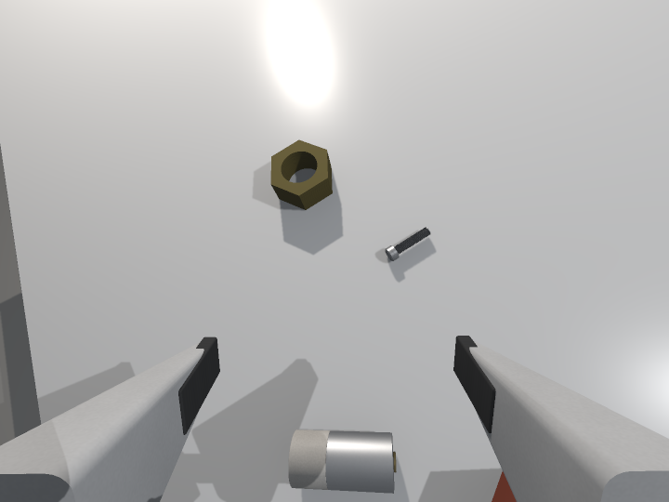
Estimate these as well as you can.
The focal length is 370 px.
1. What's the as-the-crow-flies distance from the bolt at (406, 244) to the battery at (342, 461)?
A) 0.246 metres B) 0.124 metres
B
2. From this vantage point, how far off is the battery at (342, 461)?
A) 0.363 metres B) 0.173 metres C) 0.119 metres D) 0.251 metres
B
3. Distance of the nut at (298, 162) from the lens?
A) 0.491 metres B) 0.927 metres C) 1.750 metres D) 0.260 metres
D
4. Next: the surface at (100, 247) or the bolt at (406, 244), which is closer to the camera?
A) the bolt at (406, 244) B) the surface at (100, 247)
A
